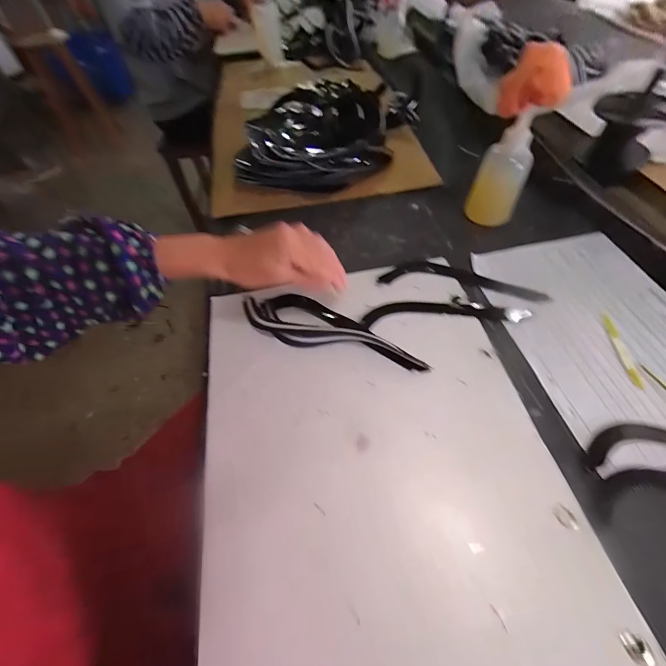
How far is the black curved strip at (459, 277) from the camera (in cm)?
41.5
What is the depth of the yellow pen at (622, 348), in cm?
34.9
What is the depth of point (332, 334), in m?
0.365
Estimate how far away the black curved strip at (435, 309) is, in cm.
38.9
